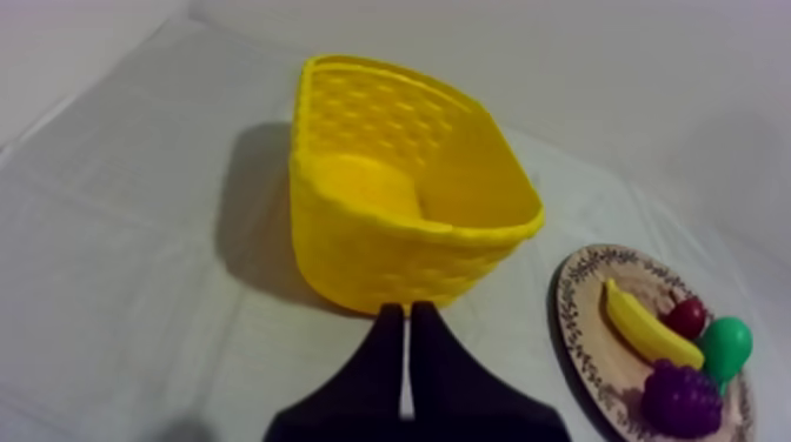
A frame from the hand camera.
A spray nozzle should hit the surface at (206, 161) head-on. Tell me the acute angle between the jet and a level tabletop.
90 degrees
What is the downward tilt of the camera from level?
39 degrees
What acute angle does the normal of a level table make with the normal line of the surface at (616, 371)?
7 degrees
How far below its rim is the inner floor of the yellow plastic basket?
112 millimetres
